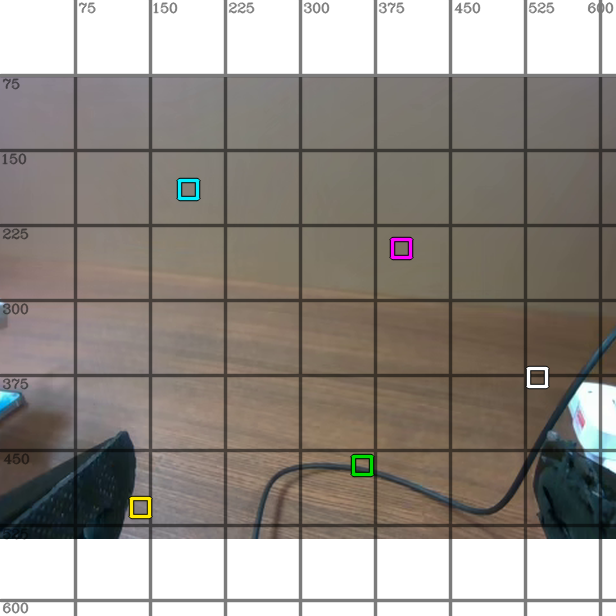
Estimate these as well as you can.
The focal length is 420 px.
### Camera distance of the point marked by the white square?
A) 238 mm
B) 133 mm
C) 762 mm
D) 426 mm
D

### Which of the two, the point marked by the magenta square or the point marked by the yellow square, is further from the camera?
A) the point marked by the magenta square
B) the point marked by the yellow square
A

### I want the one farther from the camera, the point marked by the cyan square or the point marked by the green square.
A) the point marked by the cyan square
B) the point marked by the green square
A

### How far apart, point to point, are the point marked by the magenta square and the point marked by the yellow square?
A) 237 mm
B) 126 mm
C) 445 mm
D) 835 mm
C

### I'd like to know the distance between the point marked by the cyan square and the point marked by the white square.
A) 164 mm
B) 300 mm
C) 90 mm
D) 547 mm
D

